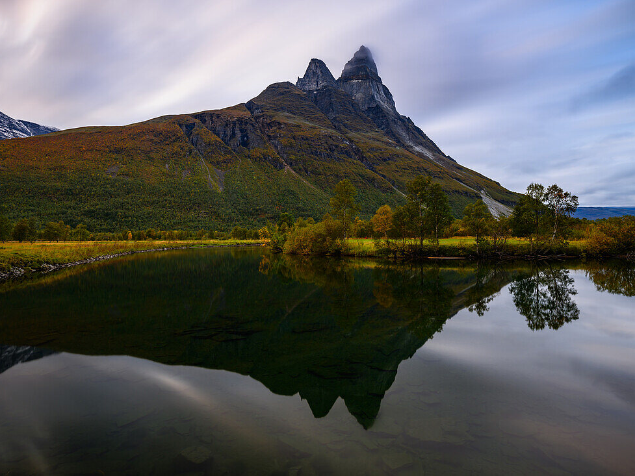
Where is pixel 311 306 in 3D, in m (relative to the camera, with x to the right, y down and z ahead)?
(-0.41, 4.91, 21.82)

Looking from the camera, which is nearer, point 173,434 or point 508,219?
point 173,434

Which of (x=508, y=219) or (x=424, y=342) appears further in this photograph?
(x=508, y=219)

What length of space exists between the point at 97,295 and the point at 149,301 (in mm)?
5479

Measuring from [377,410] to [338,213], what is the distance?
6174 cm

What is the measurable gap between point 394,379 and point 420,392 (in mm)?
1082

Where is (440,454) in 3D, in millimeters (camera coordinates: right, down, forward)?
(2619, 4605, 6552)

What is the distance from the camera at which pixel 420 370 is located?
37.2 feet

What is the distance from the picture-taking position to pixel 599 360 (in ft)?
40.1

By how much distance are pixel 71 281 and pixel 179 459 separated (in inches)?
1354

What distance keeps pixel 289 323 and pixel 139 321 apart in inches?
344

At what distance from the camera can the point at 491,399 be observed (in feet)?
30.0

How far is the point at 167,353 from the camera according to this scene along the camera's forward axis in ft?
42.4

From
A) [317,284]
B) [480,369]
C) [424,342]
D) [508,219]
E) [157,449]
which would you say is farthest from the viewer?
[508,219]

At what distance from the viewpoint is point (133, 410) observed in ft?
28.2

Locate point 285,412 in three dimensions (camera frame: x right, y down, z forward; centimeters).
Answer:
(-88, 486, 860)

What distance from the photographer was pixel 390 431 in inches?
295

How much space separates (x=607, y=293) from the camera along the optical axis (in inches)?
1010

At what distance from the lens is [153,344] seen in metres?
14.0

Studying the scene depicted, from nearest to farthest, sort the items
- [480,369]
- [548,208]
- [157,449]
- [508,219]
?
[157,449]
[480,369]
[548,208]
[508,219]

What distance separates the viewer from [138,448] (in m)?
6.85

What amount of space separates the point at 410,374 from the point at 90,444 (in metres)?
9.33

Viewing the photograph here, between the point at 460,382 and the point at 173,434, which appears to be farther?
the point at 460,382
